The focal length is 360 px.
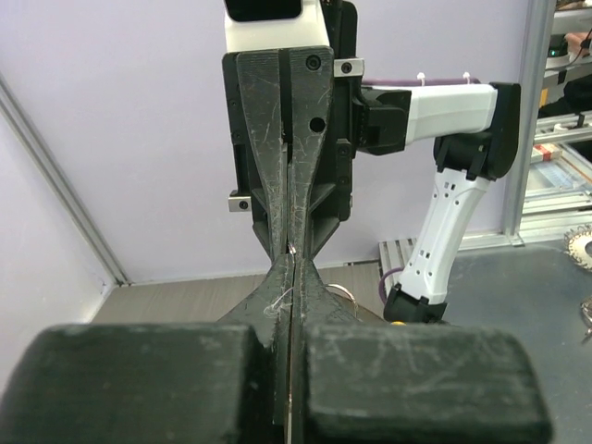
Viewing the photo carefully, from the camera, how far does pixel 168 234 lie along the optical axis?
0.92 m

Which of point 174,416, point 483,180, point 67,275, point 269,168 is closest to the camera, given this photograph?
point 174,416

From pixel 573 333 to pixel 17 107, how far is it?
3.756 ft

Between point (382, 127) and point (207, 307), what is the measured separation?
0.66 meters

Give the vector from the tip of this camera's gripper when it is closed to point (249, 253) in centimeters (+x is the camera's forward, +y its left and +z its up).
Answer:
(78.7, 11.9, -6.1)

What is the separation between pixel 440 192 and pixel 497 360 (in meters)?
0.52

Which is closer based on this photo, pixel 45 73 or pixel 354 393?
pixel 354 393

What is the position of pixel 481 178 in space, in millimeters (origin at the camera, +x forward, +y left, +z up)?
(481, -247, 60)

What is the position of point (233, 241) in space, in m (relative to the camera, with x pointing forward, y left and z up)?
(0.916, 0.159, -0.046)

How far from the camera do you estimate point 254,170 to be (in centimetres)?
21.1

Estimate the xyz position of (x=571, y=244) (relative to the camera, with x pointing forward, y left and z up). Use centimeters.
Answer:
(75.2, -57.8, -4.4)

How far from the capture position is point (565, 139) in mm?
1060

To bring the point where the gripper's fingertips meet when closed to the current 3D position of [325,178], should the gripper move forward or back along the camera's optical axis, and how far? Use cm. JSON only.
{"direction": "forward", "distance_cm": 6.2}

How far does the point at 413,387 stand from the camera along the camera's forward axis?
31mm

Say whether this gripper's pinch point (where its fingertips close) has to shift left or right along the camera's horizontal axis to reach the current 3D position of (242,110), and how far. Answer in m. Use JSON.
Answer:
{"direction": "left", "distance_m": 0.028}

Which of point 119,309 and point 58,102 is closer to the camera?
point 58,102

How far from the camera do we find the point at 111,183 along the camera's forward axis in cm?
84.9

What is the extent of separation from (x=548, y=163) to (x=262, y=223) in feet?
3.58

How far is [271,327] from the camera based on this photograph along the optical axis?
0.248ft

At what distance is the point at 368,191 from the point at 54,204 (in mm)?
730

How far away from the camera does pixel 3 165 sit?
28.76 inches

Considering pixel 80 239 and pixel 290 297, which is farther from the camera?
pixel 80 239

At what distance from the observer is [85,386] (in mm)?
30

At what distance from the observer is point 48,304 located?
797 millimetres

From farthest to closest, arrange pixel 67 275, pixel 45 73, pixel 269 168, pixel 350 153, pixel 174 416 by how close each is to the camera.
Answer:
pixel 67 275 → pixel 45 73 → pixel 350 153 → pixel 269 168 → pixel 174 416

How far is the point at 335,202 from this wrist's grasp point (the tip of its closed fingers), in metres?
0.08

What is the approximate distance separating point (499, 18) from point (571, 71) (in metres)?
0.61
